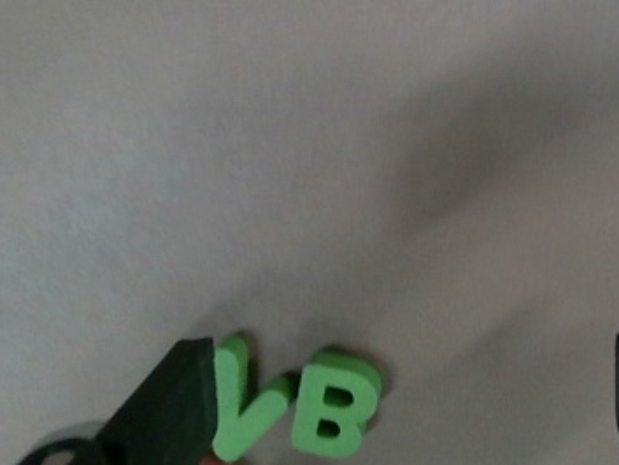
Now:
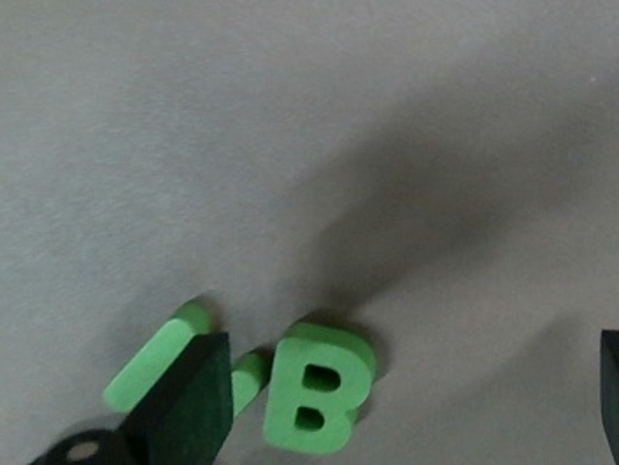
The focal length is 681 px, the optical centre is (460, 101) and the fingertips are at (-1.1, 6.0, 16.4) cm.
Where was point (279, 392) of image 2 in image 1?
[304, 407]
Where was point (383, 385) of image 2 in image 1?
[387, 402]
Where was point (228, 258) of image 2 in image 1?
[264, 288]
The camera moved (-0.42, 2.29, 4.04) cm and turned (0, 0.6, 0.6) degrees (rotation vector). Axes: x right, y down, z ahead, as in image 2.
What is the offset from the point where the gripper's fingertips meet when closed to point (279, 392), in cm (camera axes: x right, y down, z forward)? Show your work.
Match in image 1: (304, 407)
Lens distortion: small
Without the rotation = (304, 407) rotated by (0, -0.6, -0.6) degrees = (300, 409)
Parallax in x = 300 - 279 = 21 px
Pixels from centre = 300 - 460 = -160 px
Depth = (focal length * move right - pixels from centre * move ahead) / parallax = (681 * (-0.42) - (-160) * 4.04) / 21 = (-286.02 - (-646.4)) / 21 = 360.38 / 21 = 17.2 cm
Right of the camera = (x - centre x) * depth / focal length = (279 - 460) * 17.2 / 681 = -4.6 cm
Down from the camera = (y - centre y) * depth / focal length = (392 - 101) * 17.2 / 681 = 7.3 cm
Offset = (right, down, depth) - fingertips = (-4.6, 7.3, 17.2) - (-1.1, 6.0, 16.4) = (-3.5, 1.3, 0.8) cm
Is that point where the fingertips would close? maybe
